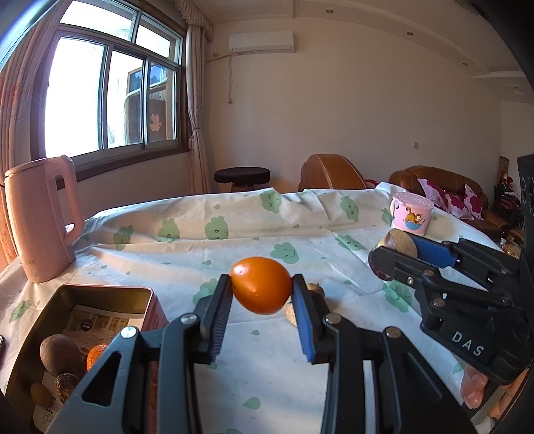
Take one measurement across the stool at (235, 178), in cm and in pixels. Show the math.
Physical size ≈ 57.0 cm
Edge pixels: (215, 181), (269, 175)
Size in the image = sqrt((269 - 215)^2 + (181 - 175)^2) = 54 px
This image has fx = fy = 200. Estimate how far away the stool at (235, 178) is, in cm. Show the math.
Depth = focal length * physical size / size in the image = 200 * 57.0 / 54 = 211.1 cm
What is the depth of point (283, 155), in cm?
237.0
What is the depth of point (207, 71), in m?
1.990
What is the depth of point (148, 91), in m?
1.310
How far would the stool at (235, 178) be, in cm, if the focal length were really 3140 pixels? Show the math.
Depth = focal length * physical size / size in the image = 3140 * 57.0 / 54 = 3314.4 cm
